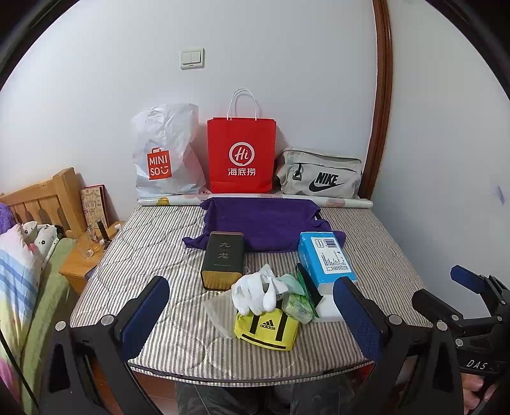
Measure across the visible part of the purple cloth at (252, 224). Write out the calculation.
Physical size ≈ 34.8 cm
Endpoints: (204, 223), (330, 226)
Size in the image = √((330 - 204)² + (226 - 223)²) = 126 px
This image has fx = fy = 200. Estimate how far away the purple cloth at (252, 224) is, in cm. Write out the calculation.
Distance = focal length · physical size / size in the image = 200 · 34.8 / 126 = 55.2 cm
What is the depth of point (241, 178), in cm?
68.2
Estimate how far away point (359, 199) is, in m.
0.737
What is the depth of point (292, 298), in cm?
30.8
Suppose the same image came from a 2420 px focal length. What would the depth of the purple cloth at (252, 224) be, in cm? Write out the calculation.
Distance = focal length · physical size / size in the image = 2420 · 34.8 / 126 = 668.4 cm
